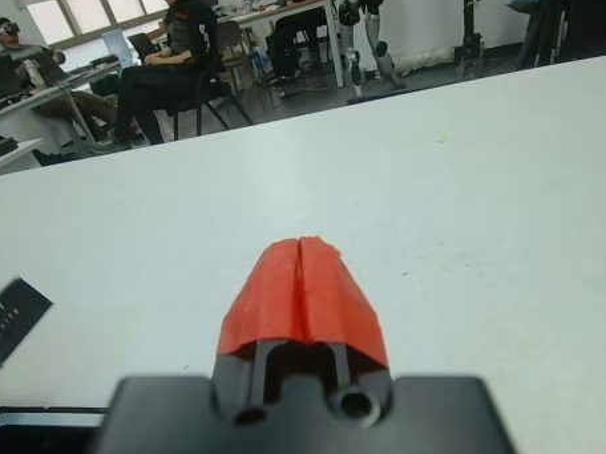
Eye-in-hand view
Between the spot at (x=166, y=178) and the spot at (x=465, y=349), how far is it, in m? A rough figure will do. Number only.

0.46

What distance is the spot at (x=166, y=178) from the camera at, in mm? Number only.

552

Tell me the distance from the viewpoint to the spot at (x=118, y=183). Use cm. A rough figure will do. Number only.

59

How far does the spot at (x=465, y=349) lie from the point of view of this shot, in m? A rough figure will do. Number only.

0.19

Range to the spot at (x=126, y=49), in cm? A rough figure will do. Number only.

330

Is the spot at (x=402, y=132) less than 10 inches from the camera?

no

